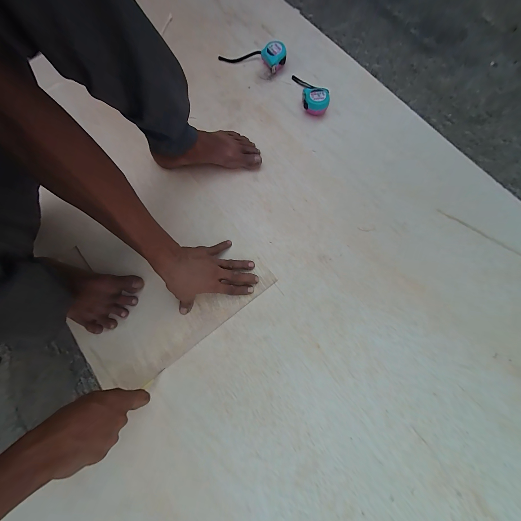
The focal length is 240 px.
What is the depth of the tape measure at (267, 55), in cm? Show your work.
Edges: (221, 61), (283, 43)
Real size ≈ 16.7 cm
Apparent size = √((283 - 221)² + (61 - 43)²) = 65 px
Depth = focal length · real size / apparent size = 240 · 16.7 / 65 = 61.7 cm
